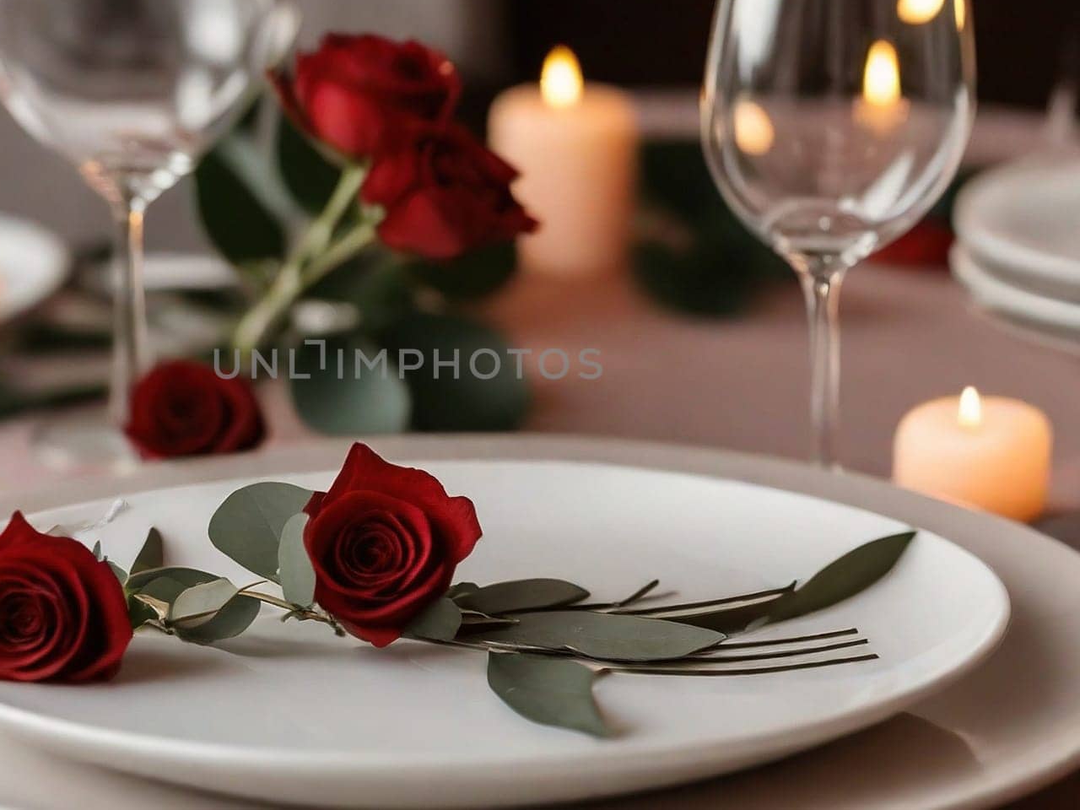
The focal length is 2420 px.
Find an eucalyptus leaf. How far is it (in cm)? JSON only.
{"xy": [604, 634], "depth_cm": 56.2}
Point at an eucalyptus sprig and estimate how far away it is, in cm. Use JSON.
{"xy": [508, 618], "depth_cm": 58.1}
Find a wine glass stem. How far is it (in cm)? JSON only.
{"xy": [128, 300], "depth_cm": 85.0}
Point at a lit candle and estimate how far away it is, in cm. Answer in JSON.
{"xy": [570, 166], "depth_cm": 105.7}
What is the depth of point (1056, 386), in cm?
88.9
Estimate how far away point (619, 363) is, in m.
0.931
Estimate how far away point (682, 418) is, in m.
0.864
